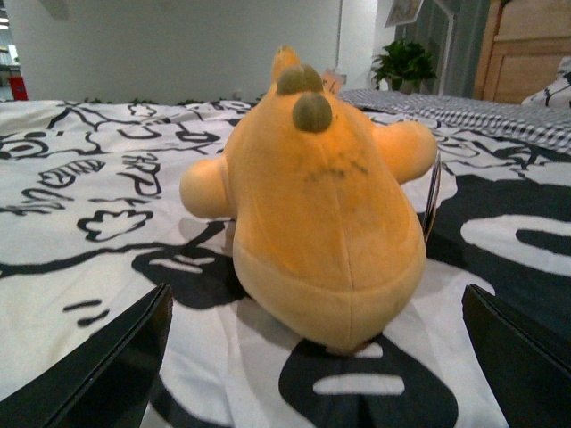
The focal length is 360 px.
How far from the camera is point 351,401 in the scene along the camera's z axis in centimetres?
15.8

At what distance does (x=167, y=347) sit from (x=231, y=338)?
0.109 ft

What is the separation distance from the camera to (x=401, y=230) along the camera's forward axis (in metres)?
0.156

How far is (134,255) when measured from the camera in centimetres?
26.7

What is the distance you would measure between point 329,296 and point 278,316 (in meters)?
0.033

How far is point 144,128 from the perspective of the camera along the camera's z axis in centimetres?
75.2

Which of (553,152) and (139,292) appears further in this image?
(553,152)

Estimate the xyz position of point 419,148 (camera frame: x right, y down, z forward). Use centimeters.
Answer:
(9.2, -4.8, 24.4)

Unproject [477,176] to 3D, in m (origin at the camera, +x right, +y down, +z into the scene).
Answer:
(0.268, -0.057, 0.494)

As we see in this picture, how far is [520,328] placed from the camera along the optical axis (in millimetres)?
80

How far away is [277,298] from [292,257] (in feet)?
0.071

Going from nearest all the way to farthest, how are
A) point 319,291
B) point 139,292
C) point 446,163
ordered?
point 319,291 < point 139,292 < point 446,163

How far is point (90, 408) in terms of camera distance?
0.064m

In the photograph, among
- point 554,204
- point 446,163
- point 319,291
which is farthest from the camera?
point 446,163

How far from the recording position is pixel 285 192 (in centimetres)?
15.6

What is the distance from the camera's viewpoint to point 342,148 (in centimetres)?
14.8

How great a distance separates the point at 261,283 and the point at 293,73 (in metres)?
0.099

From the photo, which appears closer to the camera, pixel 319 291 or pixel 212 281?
pixel 319 291

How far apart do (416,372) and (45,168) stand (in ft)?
1.691

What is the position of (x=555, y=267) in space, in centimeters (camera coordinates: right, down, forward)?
(20.1, 3.7, 26.3)

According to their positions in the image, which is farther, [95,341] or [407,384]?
[407,384]

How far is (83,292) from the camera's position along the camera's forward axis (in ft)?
0.729

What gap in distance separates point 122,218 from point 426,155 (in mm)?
268
